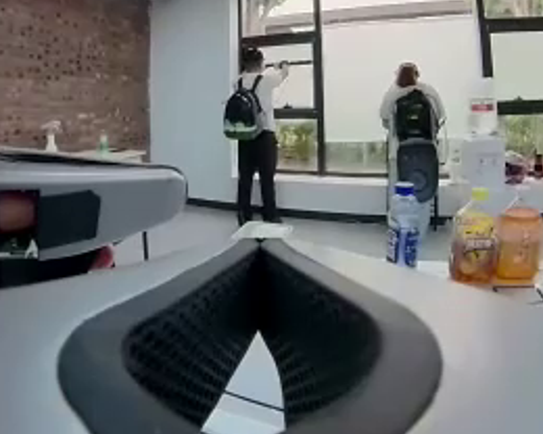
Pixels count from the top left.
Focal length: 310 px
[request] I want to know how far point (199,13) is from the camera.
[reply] ~2.975 m
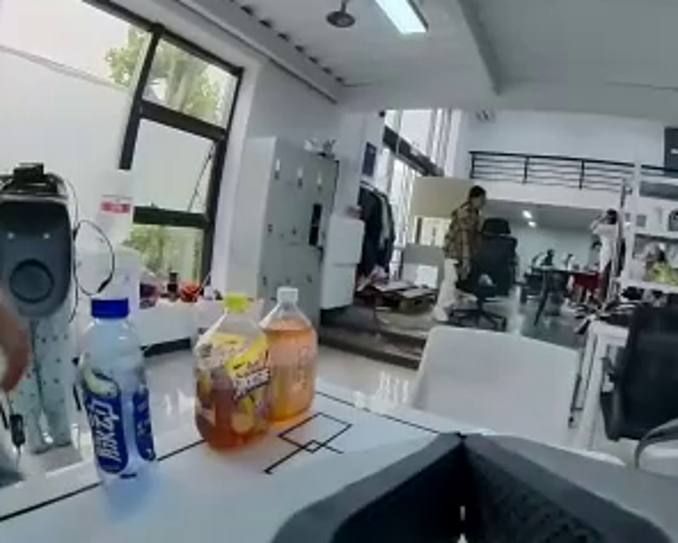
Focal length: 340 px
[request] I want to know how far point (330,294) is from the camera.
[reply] ~3.838 m
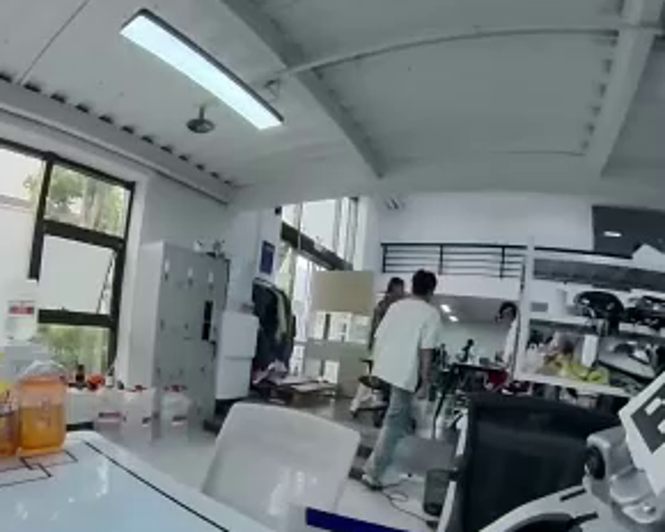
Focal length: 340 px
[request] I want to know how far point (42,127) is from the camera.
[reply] ~2.400 m
